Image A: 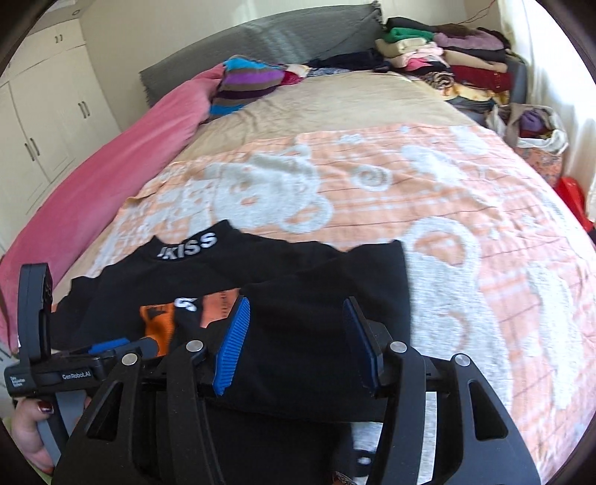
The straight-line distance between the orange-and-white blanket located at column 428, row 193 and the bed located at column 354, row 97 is 0.63 metres.
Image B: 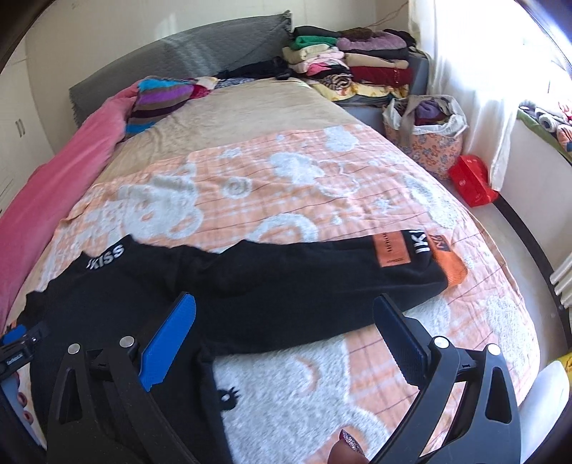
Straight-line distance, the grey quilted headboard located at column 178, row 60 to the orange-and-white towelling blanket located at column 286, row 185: 1.80 metres.
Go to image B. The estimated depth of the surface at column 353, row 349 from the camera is 0.20 metres.
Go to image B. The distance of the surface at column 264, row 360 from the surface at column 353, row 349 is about 0.09 metres.
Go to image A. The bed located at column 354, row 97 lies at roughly 0.69 metres from the camera.
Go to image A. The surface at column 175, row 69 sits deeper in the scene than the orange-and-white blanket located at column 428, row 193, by 1.06 metres.
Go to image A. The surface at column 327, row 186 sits 0.33 metres from the camera.
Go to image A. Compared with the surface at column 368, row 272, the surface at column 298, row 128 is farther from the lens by 0.34 metres.
